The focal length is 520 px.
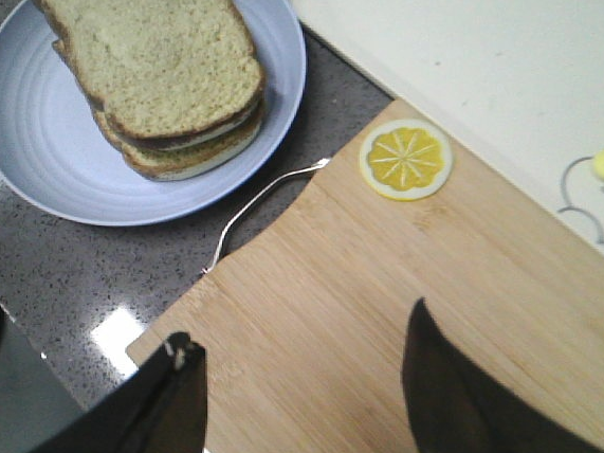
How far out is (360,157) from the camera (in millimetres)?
335

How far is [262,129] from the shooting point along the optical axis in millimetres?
360

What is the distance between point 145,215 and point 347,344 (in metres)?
0.15

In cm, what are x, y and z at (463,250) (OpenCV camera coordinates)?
(9.7, 1.4, 31.5)

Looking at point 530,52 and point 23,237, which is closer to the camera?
point 23,237

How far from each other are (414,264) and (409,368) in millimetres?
210

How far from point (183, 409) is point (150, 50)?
27.8 cm

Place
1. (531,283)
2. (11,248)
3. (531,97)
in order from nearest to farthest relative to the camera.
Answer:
(531,283), (11,248), (531,97)

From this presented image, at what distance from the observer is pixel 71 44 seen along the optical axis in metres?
0.32

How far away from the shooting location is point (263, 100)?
353 mm

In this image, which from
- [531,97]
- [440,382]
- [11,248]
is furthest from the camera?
[531,97]

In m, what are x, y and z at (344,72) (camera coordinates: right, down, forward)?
(0.031, -0.113, 0.384)

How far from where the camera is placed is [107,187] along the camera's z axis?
0.35 metres

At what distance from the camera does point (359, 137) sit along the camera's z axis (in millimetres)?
344

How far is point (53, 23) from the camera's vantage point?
32.9 centimetres

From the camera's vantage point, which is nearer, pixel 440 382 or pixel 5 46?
pixel 440 382

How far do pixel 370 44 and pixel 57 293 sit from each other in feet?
0.91

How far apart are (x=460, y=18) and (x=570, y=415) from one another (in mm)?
278

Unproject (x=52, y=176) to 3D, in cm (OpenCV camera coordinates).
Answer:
(-16.9, -3.4, 35.2)

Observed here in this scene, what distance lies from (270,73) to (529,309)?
0.23 meters

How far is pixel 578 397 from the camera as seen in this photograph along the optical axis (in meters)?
0.29

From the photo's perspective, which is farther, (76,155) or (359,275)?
(76,155)

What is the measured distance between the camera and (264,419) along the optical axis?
0.937 feet
